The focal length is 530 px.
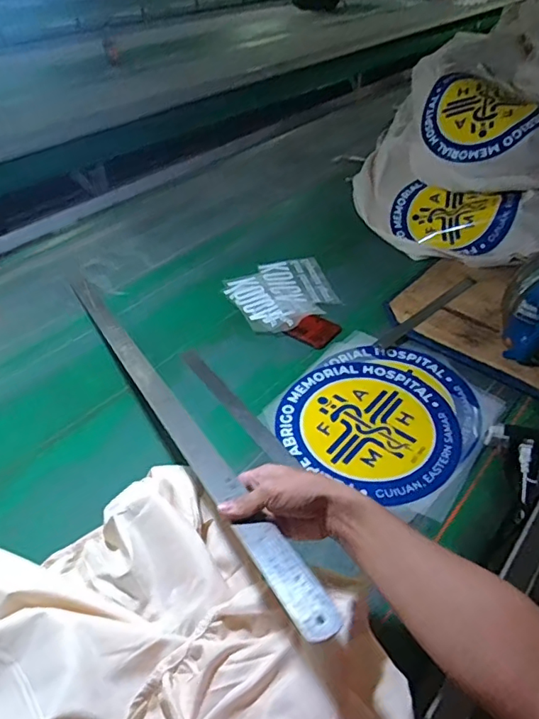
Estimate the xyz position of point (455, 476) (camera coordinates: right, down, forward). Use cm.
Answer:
(28.0, 17.7, 79.0)

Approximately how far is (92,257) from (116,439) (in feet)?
1.86

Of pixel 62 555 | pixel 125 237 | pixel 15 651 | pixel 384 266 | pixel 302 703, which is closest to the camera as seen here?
pixel 302 703

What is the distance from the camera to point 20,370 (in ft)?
3.18

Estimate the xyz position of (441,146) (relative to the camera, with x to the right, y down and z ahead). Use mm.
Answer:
(397, -492, 1211)

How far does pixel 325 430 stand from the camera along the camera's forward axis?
2.792 ft

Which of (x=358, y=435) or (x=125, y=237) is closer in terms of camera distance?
(x=358, y=435)

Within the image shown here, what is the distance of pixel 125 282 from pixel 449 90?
857mm

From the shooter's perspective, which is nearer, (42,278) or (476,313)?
(476,313)

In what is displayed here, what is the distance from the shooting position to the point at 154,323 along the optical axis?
42.27 inches

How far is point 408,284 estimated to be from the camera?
1.13m

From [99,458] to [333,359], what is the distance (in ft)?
1.45

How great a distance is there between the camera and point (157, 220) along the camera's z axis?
137.8 centimetres

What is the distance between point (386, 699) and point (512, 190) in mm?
1041

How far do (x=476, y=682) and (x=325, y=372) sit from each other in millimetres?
585

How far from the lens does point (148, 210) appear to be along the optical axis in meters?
1.43

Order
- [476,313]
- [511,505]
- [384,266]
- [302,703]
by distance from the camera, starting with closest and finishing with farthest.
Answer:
[302,703], [511,505], [476,313], [384,266]

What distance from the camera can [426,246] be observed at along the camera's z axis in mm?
1205

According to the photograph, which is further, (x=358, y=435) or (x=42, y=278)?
(x=42, y=278)

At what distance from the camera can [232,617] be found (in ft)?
1.90

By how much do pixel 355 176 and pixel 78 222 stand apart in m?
0.76

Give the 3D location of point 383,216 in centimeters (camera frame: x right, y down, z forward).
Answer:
(28.1, -35.3, 129.8)

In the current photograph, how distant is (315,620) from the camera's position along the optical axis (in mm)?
438
